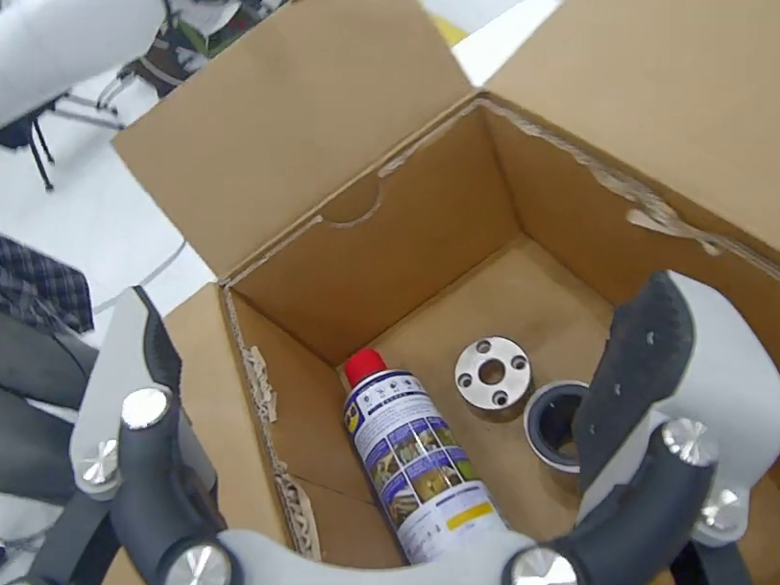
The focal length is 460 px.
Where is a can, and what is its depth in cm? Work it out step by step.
Location: (420, 459)
Endpoints: (365, 471), (451, 428)
Span in the image = sqrt((451 - 365)^2 + (471 - 428)^2) = 96 px
True span: about 6.3 cm
Depth = focal length * true span / span in the image = 460 * 6.3 / 96 = 30.2 cm
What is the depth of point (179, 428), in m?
0.084
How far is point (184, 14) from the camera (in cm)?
37.2
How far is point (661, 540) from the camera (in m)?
0.061
